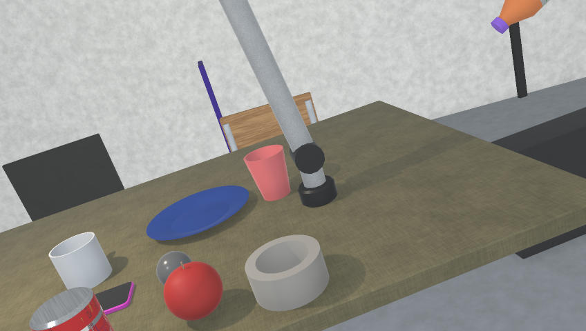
From the camera's point of view, how much farther is the mug located at (81,261) than pixel (193,310)?
=> 195 millimeters
Which is closest to the camera between pixel (421,207) and the plate located at (197,212)?
=> Pixel (421,207)
Report the depth value at the cup located at (269,171).
=> 888 millimeters
Determine the distance from the plate located at (197,212) to the cup located at (269,171).
=> 200 millimeters
